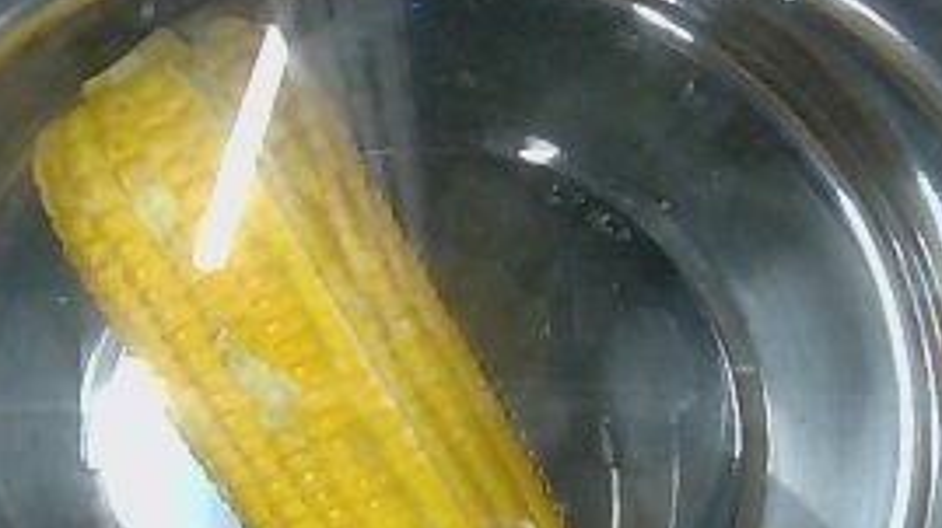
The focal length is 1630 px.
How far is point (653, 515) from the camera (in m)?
0.307
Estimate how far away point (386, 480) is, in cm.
26.8
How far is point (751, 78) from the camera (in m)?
0.256
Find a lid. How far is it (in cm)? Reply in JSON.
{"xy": [432, 183], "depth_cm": 27.4}
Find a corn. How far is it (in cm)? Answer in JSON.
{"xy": [229, 236], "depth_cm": 26.0}
